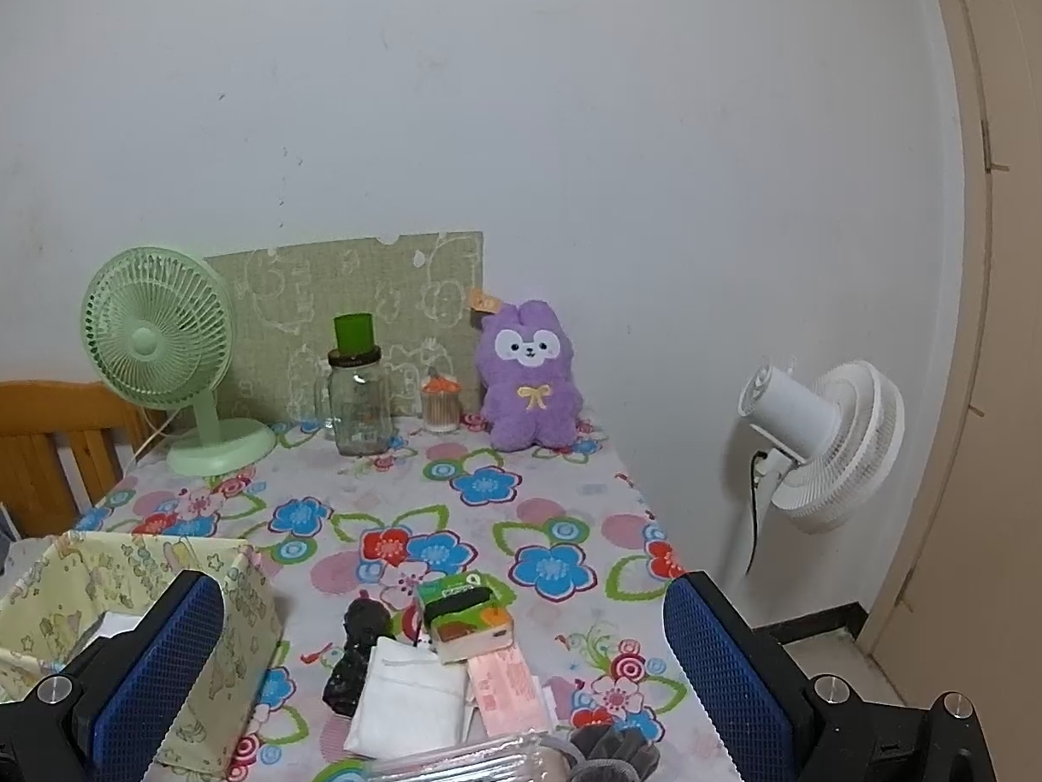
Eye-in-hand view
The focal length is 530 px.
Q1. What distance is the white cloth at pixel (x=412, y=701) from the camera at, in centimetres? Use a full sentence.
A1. The camera is separated from the white cloth at pixel (x=412, y=701) by 30cm.

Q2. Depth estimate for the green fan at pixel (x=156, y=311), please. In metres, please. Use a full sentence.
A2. The distance between the lens and the green fan at pixel (x=156, y=311) is 0.55m.

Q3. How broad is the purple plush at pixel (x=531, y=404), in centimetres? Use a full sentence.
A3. The real width of the purple plush at pixel (x=531, y=404) is roughly 12cm.

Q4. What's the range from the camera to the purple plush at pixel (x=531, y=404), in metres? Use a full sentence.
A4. The camera is separated from the purple plush at pixel (x=531, y=404) by 0.69m.

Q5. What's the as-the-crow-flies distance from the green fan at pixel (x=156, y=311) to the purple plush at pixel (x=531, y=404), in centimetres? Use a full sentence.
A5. The actual distance between the green fan at pixel (x=156, y=311) and the purple plush at pixel (x=531, y=404) is close to 49cm.

